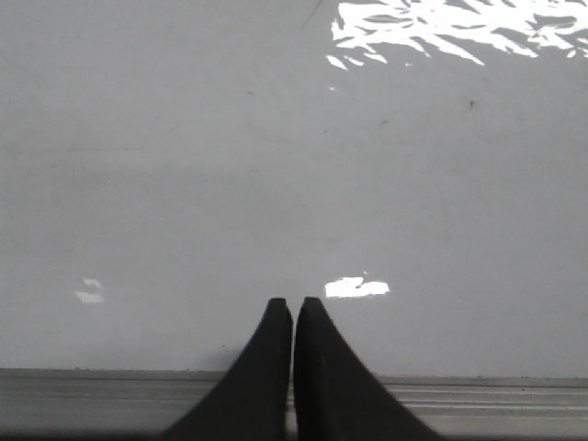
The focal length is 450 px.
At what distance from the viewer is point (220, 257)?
5.64 inches

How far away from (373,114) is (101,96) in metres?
0.089

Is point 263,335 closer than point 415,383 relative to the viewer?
Yes

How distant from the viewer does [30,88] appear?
0.484ft

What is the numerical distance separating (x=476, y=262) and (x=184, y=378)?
9.7cm

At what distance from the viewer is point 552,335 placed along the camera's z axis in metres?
0.140

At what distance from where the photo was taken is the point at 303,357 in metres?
0.091

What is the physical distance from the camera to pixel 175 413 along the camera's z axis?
0.452ft

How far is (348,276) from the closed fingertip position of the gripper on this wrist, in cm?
3.4

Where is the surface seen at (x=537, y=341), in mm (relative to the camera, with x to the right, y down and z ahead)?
(74, 43, 140)

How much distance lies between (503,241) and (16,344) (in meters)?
0.155

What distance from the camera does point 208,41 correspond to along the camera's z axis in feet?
0.494

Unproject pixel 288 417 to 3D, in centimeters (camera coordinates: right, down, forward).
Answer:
(-0.2, 5.1, 10.9)

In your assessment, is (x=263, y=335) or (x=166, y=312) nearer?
(x=263, y=335)

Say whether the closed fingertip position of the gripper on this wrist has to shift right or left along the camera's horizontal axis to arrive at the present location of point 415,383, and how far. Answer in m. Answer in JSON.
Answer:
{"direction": "right", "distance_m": 0.037}

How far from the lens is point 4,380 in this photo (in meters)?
0.139

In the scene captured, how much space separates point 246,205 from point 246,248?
14mm

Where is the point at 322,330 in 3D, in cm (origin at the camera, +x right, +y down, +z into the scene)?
(0.6, 2.7, 9.5)

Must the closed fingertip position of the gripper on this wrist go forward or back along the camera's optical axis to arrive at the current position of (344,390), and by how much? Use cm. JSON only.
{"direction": "back", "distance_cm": 4.2}

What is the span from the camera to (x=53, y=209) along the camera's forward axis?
0.473 feet

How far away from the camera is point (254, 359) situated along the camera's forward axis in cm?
8.3

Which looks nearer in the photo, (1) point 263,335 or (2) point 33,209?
(1) point 263,335

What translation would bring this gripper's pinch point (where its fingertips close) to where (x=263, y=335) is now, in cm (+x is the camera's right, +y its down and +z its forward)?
(-0.6, -0.6, -2.5)

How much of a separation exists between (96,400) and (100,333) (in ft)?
0.064
